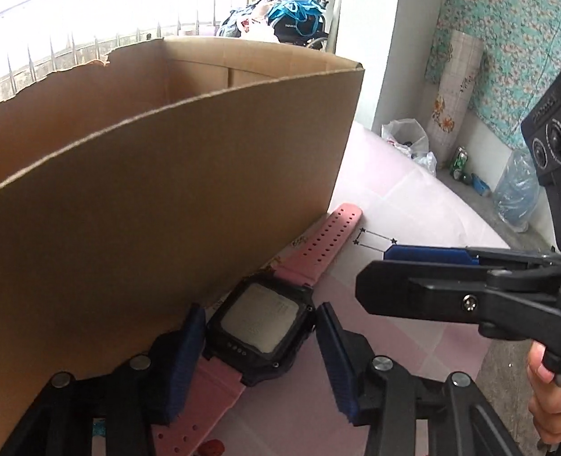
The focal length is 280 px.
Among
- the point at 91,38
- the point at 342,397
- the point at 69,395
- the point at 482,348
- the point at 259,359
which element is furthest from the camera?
the point at 91,38

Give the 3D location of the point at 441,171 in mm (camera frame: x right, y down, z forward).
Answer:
(935, -336, 1383)

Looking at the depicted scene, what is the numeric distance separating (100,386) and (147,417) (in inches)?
0.86

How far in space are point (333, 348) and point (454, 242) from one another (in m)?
0.176

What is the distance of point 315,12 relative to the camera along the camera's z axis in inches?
46.54

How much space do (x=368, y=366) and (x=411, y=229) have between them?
0.162 metres

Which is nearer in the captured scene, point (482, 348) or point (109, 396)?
point (109, 396)

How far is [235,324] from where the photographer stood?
4.65 inches

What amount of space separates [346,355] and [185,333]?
58 millimetres

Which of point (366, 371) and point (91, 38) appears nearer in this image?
point (366, 371)

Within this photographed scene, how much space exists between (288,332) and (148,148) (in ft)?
0.307

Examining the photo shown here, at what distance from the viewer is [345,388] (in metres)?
0.074

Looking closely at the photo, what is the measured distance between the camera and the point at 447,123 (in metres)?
1.193

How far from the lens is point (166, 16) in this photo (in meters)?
1.420

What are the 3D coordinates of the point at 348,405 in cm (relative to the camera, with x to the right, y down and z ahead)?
(2.2, 5.2, 6.8)

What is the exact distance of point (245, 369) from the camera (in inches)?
4.17

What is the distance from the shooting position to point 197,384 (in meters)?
0.101

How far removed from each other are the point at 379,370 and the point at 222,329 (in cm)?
7.1

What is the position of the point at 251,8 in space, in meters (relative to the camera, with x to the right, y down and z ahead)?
(-0.136, -1.304, 1.250)

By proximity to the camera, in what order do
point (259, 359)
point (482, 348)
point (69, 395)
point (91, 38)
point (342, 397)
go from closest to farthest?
point (69, 395)
point (342, 397)
point (259, 359)
point (482, 348)
point (91, 38)

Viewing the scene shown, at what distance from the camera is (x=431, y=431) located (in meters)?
0.061

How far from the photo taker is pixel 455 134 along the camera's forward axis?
1.226 m

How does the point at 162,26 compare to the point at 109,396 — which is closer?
the point at 109,396
